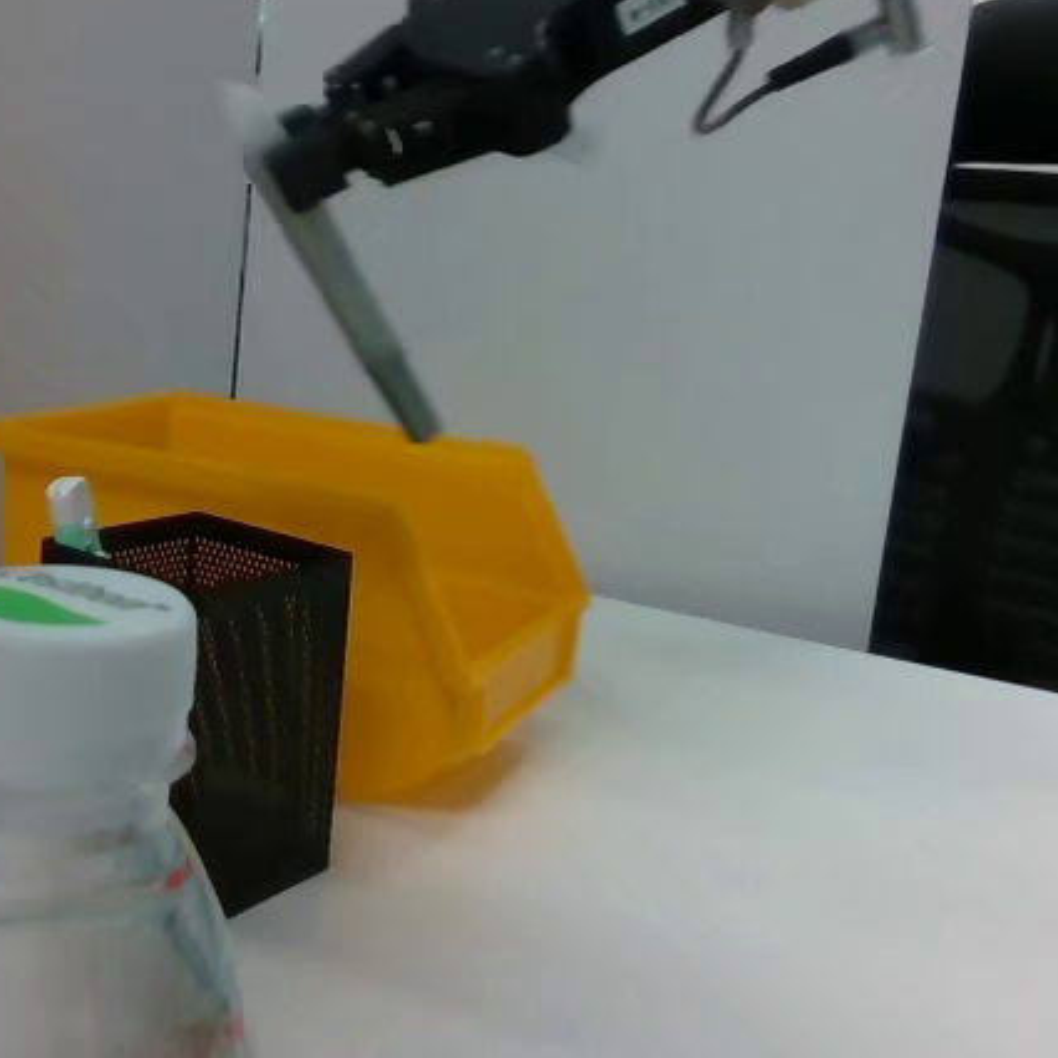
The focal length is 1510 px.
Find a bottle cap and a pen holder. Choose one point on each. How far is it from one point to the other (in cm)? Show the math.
Bottle cap: at (58, 671), depth: about 16.4 cm
Pen holder: at (257, 798), depth: about 46.7 cm
Offset across the image: about 8.0 cm
Depth offset = 46.7 - 16.4 = 30.3 cm
Distance = sqrt(offset across the image^2 + depth offset^2) = sqrt(8.0^2 + 30.3^2) = 31.3 cm
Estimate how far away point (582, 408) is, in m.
0.90
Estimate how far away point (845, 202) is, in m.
0.83
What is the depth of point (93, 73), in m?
0.76
